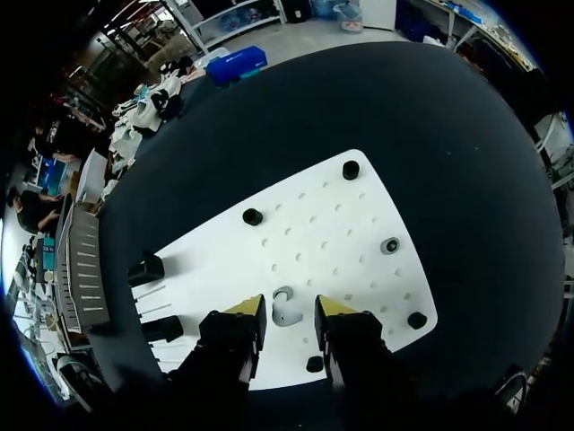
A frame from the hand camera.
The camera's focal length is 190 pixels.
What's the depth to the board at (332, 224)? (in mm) 131 mm
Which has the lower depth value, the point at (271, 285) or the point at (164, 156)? the point at (271, 285)
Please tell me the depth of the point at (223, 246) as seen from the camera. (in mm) 147 mm
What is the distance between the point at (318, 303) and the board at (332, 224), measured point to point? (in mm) 57 mm
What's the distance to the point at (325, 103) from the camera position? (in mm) 161 mm
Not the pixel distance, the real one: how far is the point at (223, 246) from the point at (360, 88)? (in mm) 212 mm
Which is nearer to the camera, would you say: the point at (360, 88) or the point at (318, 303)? the point at (318, 303)
